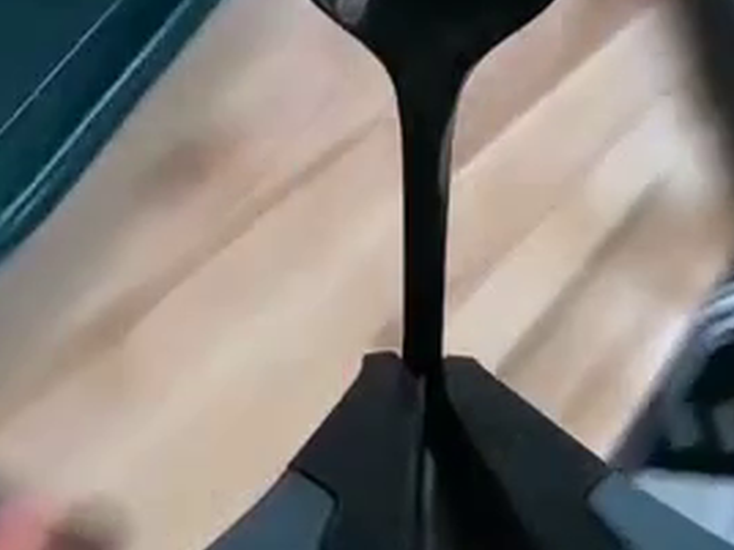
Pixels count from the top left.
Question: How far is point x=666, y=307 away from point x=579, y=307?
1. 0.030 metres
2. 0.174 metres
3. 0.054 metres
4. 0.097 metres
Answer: 4

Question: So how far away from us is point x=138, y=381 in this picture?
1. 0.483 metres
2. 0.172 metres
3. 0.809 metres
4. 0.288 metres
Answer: 4

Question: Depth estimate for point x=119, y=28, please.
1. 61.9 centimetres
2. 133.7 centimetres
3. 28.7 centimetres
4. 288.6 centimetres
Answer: 3

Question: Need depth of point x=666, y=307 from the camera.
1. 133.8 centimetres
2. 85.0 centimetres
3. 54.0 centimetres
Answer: 3

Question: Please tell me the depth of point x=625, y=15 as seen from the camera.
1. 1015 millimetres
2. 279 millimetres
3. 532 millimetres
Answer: 3

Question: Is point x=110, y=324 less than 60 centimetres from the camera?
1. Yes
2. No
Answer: 1

